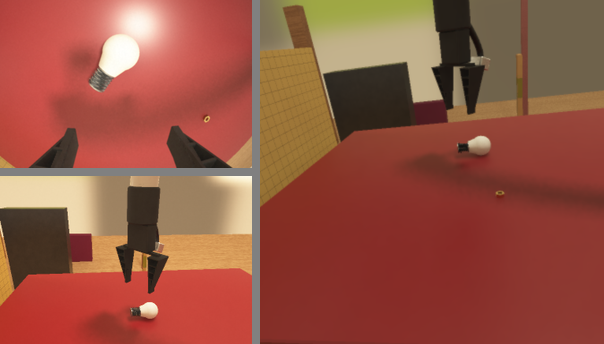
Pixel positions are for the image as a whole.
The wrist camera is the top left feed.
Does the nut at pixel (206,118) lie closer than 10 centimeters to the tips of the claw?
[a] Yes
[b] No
b
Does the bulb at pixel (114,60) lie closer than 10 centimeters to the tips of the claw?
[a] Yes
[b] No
a
